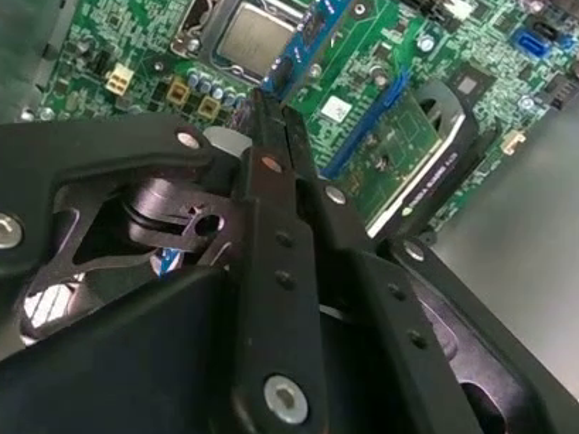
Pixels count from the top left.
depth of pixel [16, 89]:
26.0 cm.
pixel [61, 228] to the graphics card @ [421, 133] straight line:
19.0 cm.
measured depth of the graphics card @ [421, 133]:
25.2 cm.
